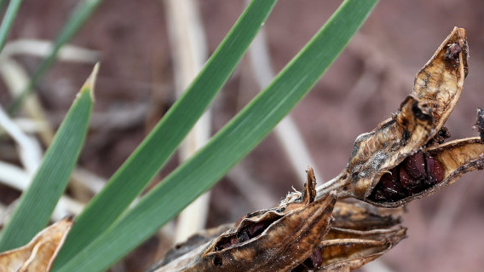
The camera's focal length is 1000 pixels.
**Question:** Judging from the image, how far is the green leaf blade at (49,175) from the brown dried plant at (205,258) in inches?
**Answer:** About 1.4 inches, straight-line.

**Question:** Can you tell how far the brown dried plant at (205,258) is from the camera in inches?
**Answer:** The brown dried plant at (205,258) sits about 6.4 inches away.

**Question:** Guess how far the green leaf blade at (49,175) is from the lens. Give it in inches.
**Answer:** The green leaf blade at (49,175) sits about 6.9 inches away.

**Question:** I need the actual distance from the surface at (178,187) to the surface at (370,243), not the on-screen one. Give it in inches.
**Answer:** About 1.4 inches apart.

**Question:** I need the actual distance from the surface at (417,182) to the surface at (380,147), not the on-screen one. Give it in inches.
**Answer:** Straight line: 0.3 inches.

